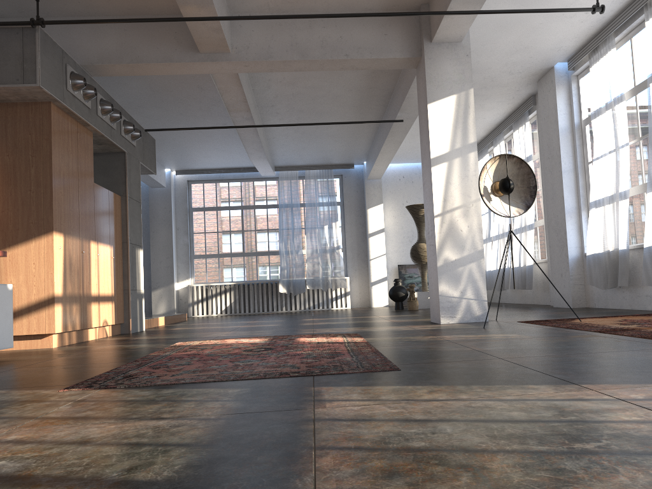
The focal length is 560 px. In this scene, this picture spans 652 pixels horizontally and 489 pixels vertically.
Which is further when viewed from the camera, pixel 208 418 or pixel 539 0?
pixel 539 0

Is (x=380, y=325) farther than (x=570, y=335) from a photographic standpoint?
Yes

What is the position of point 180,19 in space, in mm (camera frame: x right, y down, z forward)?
(-1746, -2442, 5800)

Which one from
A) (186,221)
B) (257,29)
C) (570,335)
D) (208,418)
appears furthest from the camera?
(186,221)

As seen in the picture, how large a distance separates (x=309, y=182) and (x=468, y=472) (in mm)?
14483

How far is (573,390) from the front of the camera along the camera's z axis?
2240 mm

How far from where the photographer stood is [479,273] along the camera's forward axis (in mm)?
6834

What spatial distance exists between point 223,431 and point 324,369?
1388mm

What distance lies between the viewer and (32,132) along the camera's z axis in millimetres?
6204

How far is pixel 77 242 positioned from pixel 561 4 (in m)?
6.72

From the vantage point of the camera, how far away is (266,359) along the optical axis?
3852 mm

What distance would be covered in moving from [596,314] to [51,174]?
21.6ft

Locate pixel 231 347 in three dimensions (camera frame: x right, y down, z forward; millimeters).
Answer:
(-1016, 776, 4834)

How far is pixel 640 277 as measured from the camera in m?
7.50

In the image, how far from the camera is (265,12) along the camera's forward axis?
7.02 m

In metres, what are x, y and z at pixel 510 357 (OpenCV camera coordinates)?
(0.95, 0.60, 3.35)

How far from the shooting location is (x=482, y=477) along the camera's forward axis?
128cm

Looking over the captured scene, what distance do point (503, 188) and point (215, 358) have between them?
383 centimetres

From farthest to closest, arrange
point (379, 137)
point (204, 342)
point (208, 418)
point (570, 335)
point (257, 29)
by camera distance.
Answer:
1. point (379, 137)
2. point (257, 29)
3. point (204, 342)
4. point (570, 335)
5. point (208, 418)

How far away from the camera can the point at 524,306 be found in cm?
1064

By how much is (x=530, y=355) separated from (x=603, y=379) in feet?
3.12

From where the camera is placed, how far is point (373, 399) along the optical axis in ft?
7.45

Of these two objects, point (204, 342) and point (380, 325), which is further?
point (380, 325)
